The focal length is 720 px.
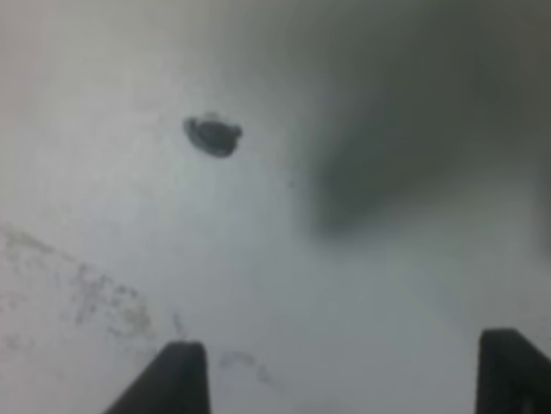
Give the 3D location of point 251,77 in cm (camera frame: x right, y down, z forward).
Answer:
(-0.5, -2.6, 14.4)

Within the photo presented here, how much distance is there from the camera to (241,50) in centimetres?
14.2

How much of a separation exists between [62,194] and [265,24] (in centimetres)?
6.0

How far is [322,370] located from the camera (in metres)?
0.170

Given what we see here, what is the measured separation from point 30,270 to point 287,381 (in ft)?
0.214

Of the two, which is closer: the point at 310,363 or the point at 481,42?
the point at 481,42

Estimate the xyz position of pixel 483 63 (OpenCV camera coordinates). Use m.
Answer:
(0.039, -0.027, 0.135)

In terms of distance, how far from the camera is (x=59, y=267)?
0.170m

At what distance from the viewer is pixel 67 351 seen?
7.09 inches

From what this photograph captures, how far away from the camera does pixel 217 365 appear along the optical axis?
0.175 metres

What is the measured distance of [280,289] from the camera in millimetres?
163

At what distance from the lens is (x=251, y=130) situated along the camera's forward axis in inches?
5.85

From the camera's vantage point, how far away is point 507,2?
130 mm

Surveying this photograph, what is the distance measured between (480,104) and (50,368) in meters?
0.120

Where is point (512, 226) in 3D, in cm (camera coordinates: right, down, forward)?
(4.9, 0.4, 14.8)

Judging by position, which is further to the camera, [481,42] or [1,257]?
[1,257]

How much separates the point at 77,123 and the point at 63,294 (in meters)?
0.043

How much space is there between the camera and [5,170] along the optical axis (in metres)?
0.162

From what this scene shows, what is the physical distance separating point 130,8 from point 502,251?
90mm

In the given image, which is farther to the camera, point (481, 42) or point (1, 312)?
point (1, 312)
